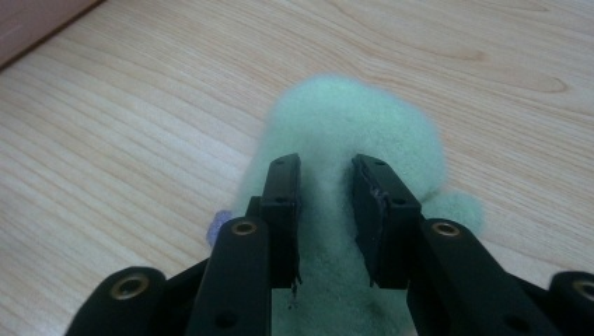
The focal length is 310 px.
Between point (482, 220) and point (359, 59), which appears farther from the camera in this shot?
point (359, 59)

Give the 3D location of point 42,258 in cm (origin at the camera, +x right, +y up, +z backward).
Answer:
(-9.1, -3.2, -10.8)

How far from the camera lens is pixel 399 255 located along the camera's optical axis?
69 mm

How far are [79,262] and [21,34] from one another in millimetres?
123

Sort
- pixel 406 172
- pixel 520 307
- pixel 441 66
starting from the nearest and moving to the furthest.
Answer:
1. pixel 520 307
2. pixel 406 172
3. pixel 441 66

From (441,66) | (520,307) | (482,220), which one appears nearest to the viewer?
(520,307)

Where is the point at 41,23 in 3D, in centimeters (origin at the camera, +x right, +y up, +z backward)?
(-13.0, 7.4, -15.5)

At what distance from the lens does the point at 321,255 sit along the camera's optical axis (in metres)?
0.09

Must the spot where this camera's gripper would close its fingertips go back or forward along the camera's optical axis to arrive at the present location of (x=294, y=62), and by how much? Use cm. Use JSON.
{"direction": "forward", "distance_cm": 4.6}

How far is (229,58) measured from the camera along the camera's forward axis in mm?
159

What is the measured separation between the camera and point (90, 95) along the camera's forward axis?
0.474 feet

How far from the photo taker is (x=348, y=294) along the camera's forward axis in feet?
0.26

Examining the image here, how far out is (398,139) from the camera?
3.80 inches

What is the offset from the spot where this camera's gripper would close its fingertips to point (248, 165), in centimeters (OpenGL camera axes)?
(-2.9, 0.7, -1.5)

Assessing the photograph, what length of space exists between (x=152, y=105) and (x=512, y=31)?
7.92 inches

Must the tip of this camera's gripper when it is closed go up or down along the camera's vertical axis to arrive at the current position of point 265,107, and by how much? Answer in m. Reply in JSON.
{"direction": "up", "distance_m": 0.035}

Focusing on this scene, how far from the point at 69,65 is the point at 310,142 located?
0.463 feet

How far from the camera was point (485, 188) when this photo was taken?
12.5 cm

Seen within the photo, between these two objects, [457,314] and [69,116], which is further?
[69,116]

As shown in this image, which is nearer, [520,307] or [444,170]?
[520,307]

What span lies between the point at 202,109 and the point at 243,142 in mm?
27

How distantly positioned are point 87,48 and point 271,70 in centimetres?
9.9

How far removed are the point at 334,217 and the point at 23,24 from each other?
0.581ft

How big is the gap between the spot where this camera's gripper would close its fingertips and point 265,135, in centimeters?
3.6

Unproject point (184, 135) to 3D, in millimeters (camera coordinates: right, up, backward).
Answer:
(-50, 14, -135)

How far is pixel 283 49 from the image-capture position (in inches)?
6.40

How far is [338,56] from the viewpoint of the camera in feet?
0.53
